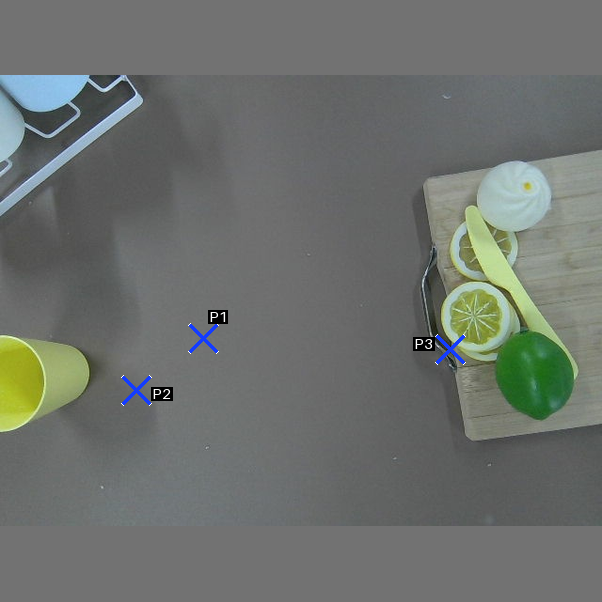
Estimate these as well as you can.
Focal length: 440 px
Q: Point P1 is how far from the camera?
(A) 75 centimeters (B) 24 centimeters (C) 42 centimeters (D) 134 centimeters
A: C
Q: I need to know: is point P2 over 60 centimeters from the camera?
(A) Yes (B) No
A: B
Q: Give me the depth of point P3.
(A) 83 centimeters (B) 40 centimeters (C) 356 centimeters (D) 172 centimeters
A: B
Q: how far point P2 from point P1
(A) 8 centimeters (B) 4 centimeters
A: A
